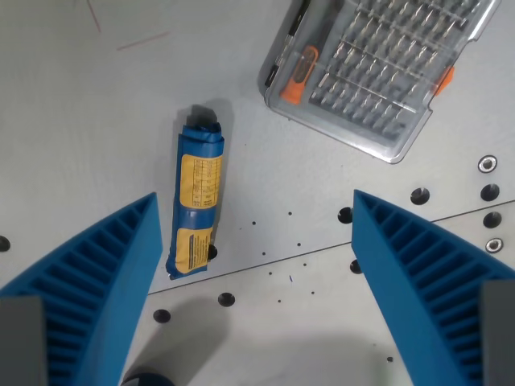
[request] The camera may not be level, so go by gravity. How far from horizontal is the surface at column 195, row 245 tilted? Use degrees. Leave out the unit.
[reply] 8
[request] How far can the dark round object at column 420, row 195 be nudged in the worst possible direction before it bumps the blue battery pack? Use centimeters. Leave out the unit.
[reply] 18
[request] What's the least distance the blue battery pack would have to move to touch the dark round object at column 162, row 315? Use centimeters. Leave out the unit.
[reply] 7
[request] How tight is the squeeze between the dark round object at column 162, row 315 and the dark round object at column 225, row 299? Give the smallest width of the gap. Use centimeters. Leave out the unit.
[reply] 5
